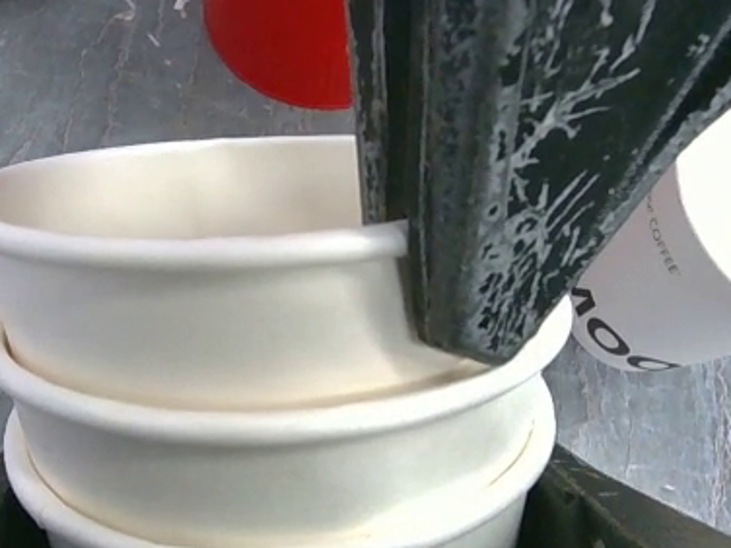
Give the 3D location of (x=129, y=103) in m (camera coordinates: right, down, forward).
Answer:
(-0.102, -0.073, 0.328)

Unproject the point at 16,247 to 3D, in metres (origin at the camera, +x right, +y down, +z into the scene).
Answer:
(-0.034, -0.003, 0.073)

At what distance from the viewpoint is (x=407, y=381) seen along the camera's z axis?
0.264 ft

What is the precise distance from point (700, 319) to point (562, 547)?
170 mm

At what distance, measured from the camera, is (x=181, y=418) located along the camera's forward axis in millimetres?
72

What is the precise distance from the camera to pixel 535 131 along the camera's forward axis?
0.063 metres

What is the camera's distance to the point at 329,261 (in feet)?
0.230

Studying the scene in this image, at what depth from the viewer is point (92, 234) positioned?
0.128 metres

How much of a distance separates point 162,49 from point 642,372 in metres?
0.251

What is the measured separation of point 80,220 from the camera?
125mm

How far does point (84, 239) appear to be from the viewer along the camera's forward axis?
0.232 feet

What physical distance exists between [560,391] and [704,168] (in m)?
0.117

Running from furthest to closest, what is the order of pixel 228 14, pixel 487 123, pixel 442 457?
1. pixel 228 14
2. pixel 442 457
3. pixel 487 123

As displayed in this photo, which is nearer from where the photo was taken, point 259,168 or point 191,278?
point 191,278

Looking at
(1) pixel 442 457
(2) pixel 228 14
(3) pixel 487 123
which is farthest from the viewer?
(2) pixel 228 14

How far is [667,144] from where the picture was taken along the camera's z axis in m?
0.074

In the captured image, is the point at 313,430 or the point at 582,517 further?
the point at 582,517

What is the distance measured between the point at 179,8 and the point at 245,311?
12.37 inches

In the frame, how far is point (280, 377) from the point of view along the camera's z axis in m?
0.075

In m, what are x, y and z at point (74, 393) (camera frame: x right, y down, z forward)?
(-0.030, 0.012, 0.077)

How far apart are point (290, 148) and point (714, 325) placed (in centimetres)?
16.4

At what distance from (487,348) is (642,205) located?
19.6 centimetres

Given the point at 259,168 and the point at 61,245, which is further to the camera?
the point at 259,168
